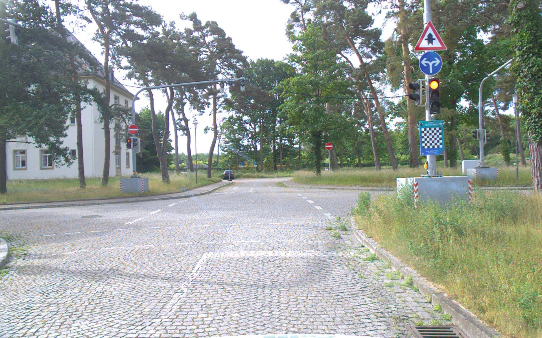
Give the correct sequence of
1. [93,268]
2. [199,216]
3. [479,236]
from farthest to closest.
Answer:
[199,216] > [93,268] > [479,236]

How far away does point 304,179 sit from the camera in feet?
146

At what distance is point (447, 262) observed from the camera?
626 centimetres

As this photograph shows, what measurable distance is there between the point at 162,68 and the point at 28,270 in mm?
25782

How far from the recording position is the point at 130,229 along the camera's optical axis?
1231cm

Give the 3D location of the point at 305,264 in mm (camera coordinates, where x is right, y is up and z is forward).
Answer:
(482, -1511, 7372)

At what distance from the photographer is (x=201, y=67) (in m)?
33.2

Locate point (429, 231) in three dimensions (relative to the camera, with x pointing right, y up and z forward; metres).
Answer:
(2.57, -1.05, 7.60)

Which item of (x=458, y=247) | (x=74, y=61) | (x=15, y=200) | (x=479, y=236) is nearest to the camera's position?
(x=458, y=247)

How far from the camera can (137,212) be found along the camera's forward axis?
677 inches

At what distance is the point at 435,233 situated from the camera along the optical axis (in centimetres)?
722

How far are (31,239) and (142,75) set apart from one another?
1906 cm

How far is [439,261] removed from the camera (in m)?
6.07

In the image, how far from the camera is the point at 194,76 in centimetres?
3378

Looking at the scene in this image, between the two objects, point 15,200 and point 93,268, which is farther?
point 15,200

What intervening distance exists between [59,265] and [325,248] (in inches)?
190

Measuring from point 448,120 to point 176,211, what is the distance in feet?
101

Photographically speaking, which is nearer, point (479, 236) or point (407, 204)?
point (479, 236)

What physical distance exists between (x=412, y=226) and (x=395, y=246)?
560 millimetres

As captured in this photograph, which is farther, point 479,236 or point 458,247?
point 479,236

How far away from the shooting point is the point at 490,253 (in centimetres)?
589

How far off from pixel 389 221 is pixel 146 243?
17.2ft

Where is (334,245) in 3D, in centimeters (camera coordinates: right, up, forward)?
(120, -153, 922)
